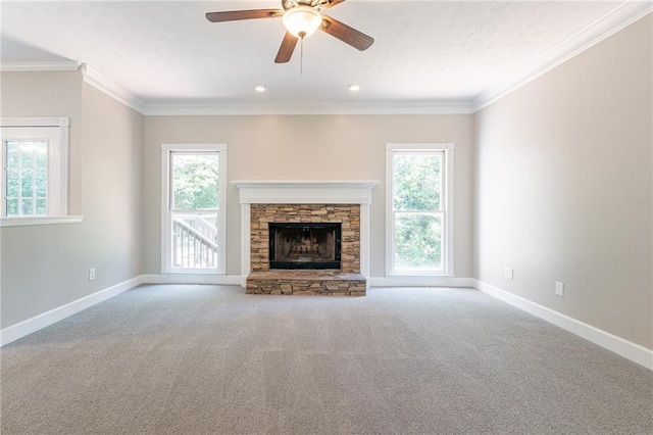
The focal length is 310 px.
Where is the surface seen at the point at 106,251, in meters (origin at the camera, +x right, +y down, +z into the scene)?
(-2.81, 0.44, 3.90)

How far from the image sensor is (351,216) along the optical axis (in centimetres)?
461

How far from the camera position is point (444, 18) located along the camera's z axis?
8.36 feet

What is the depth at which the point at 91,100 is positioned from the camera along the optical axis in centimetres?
360

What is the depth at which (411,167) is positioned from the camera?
4.71 m

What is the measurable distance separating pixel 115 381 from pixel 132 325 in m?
1.12

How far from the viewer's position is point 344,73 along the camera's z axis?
3.58m

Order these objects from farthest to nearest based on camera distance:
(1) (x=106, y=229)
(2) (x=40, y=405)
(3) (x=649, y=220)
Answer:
(1) (x=106, y=229), (3) (x=649, y=220), (2) (x=40, y=405)

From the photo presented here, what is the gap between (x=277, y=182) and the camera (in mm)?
4469

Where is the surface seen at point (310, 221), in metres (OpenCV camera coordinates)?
(-0.24, 0.05, 4.63)

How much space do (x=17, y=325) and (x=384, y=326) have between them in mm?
3343

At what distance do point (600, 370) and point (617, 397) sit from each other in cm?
36

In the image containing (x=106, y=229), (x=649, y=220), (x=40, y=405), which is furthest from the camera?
(x=106, y=229)

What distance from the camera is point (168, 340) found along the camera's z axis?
106 inches

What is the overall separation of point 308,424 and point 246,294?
107 inches

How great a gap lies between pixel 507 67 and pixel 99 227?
5175mm

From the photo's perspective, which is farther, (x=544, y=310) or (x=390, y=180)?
(x=390, y=180)

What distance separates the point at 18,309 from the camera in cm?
274

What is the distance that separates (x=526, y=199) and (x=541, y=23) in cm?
178

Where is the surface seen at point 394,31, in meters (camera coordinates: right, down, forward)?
(0.60, -1.66, 2.72)

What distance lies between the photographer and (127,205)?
434cm

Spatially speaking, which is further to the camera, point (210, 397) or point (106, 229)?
point (106, 229)

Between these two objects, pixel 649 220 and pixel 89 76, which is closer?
pixel 649 220
